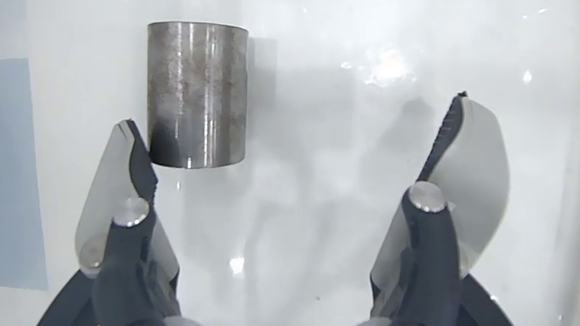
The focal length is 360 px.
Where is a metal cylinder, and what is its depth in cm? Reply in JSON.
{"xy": [198, 95], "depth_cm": 12.1}
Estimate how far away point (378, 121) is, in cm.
14.6
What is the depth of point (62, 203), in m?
0.177
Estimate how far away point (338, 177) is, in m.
0.151
